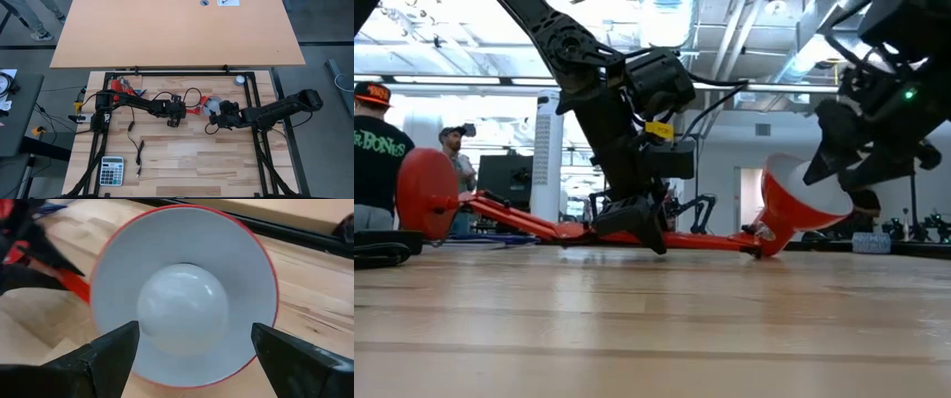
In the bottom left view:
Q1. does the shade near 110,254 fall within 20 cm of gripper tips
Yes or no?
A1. Yes

